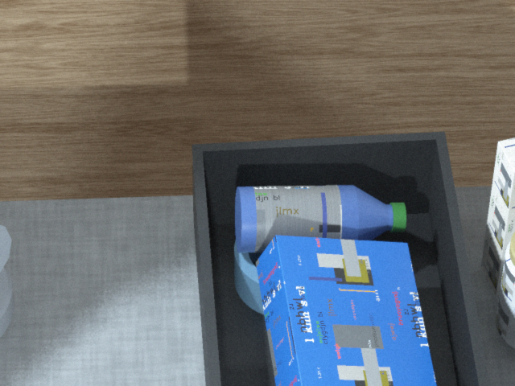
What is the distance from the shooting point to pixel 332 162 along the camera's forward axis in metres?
2.23

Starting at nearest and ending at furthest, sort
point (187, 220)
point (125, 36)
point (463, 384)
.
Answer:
point (463, 384) → point (187, 220) → point (125, 36)

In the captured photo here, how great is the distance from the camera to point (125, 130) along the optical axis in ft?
8.91

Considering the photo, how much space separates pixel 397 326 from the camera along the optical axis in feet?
6.88

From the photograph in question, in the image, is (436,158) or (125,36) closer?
(436,158)

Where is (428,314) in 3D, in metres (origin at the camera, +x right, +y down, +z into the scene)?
(0.175, 0.124, 2.212)

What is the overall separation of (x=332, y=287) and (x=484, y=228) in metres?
0.26

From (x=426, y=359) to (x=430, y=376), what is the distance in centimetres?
1.9

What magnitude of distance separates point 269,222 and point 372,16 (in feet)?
1.69

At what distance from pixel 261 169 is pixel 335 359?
26.2 centimetres

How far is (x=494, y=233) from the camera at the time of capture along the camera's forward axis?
7.174ft

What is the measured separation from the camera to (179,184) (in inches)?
110.18

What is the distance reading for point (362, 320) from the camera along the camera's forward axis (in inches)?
82.14

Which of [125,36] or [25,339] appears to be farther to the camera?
[125,36]

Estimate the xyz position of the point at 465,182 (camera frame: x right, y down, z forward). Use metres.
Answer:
(0.271, -0.014, 2.822)

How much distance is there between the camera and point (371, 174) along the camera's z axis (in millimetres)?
2244

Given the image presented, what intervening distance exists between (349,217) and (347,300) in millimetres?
102

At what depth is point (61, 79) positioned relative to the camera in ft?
8.66

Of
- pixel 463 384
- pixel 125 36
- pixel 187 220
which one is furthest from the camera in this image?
pixel 125 36

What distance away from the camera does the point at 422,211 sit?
2.30 m

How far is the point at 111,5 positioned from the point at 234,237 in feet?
1.35

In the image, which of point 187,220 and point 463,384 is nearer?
point 463,384

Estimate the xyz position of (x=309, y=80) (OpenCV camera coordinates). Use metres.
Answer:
(0.064, -0.139, 2.661)
